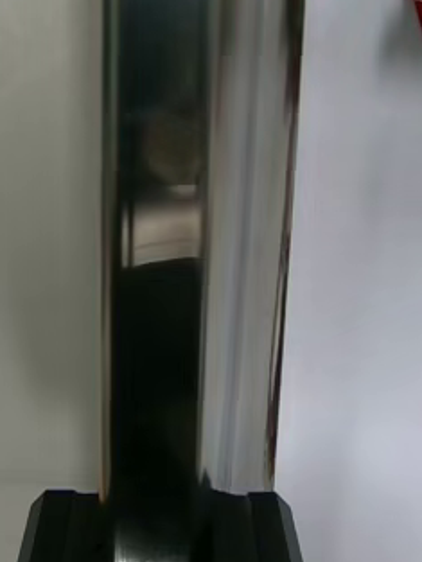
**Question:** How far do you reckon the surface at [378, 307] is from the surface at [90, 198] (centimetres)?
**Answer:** Close to 4.8 centimetres.

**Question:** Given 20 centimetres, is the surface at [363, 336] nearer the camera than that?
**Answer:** Yes

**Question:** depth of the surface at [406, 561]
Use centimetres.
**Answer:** Looks like 13.6 centimetres.

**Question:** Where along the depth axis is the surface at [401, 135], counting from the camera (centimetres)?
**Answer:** Roughly 10.3 centimetres from the viewpoint.

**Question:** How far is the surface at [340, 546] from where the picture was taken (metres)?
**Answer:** About 0.134 metres.

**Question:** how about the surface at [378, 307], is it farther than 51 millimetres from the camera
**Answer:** Yes

